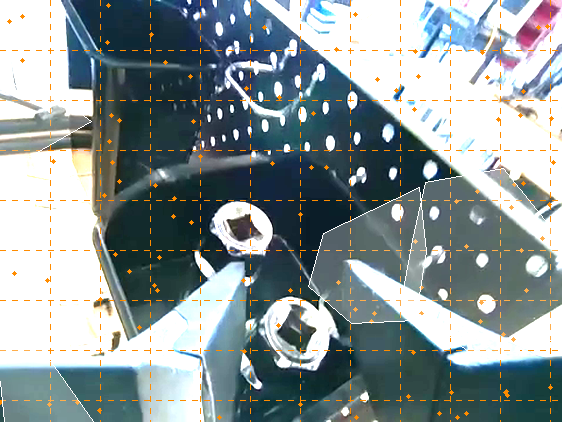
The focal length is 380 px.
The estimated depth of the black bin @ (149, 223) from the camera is 15.2 cm.
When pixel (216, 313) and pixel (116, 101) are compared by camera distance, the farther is pixel (116, 101).
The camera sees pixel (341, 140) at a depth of 18.7 cm.
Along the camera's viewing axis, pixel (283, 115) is 21.8 cm out.
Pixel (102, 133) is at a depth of 21.9 cm.
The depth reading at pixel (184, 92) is 22.4 cm.
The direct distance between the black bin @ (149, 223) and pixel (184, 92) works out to 10.5 cm.
